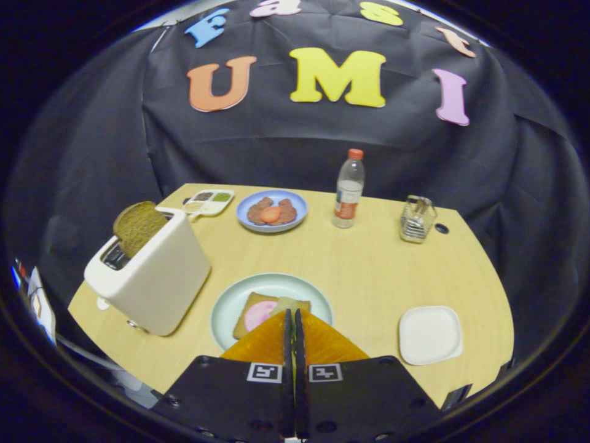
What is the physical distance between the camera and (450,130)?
53.5 cm

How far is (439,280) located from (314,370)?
438mm

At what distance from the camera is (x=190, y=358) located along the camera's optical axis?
0.677 feet

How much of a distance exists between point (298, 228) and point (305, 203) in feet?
0.331

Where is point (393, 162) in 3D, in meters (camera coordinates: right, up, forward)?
(0.394, 0.278, 0.697)

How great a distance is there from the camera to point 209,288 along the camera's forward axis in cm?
34.6

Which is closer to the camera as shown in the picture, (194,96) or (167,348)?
(167,348)

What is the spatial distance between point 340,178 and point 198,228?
41.3 centimetres

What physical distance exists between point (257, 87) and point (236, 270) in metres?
0.760

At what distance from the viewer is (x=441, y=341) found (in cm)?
20.8

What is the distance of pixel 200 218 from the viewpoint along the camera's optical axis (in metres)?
0.562

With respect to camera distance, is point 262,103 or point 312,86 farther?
point 262,103

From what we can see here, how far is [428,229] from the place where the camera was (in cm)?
44.0

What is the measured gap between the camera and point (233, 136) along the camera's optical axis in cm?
72.9

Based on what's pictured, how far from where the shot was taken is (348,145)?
2.290ft

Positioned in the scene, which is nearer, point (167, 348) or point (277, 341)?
point (277, 341)

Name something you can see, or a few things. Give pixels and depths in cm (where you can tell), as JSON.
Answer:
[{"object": "wire holder", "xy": [417, 219]}, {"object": "white square tray", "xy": [429, 335], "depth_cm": 22.7}, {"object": "pale green plate", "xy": [232, 301], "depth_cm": 31.3}, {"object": "white toaster", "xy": [155, 277], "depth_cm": 22.2}, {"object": "wooden table", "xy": [367, 271], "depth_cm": 39.5}, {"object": "pink round slice", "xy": [257, 315], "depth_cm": 26.9}]

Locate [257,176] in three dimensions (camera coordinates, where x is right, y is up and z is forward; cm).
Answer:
(-16.0, 22.0, 82.4)
